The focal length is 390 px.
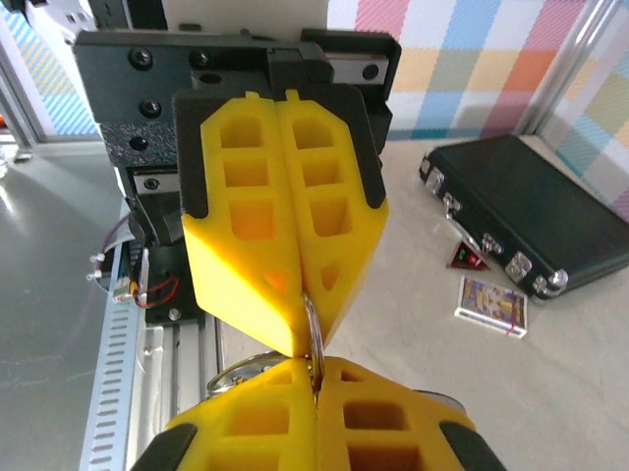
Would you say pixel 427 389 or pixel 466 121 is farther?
pixel 466 121

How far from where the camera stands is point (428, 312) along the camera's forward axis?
512 mm

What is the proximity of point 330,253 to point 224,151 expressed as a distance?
3.5 centimetres

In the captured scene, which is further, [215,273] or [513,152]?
[513,152]

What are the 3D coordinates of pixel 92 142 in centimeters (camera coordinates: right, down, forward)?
(-38.3, -16.7, 67.7)

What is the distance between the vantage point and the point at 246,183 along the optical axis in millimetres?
97

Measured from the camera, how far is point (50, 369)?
417mm

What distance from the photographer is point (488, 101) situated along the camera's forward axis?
832 mm

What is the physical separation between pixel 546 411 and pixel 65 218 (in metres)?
0.68

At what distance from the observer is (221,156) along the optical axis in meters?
0.09

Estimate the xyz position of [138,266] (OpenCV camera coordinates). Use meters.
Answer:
(-0.231, 0.040, 0.518)

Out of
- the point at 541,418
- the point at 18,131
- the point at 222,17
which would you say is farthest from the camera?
the point at 18,131

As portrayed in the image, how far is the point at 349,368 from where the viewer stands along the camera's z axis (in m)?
0.08

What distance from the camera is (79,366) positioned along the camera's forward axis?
422mm

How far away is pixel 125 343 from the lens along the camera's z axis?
1.459 ft

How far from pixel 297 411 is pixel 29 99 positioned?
773mm

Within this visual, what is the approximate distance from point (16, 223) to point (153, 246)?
0.854ft

